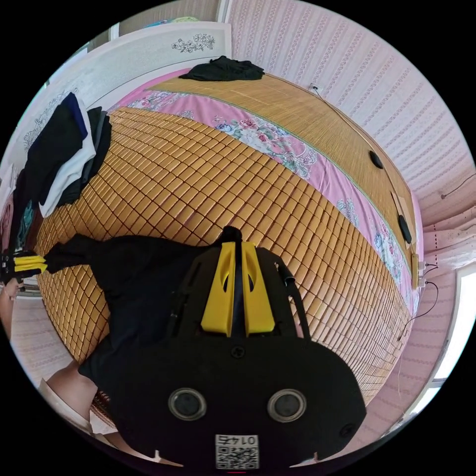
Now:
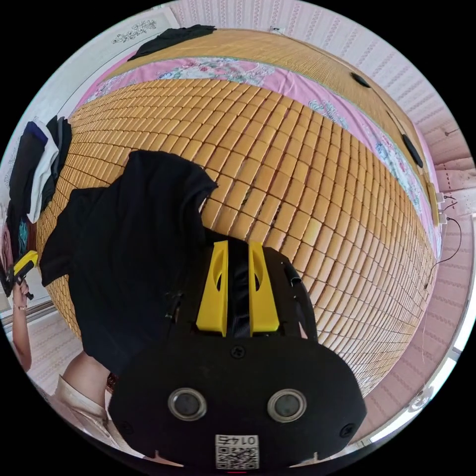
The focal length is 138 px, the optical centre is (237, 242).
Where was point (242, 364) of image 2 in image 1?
on the gripper
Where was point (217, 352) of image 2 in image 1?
on the gripper
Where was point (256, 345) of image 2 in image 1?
on the gripper
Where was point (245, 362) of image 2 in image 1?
on the gripper
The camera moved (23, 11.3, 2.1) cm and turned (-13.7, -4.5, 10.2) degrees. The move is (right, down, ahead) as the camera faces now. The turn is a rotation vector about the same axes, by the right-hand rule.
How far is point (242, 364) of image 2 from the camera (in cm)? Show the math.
Match in image 1: it moves with the camera, so can't triangulate
Depth ~ 4.0 cm
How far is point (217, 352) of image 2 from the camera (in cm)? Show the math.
Match in image 1: it moves with the camera, so can't triangulate
Depth ~ 4.4 cm
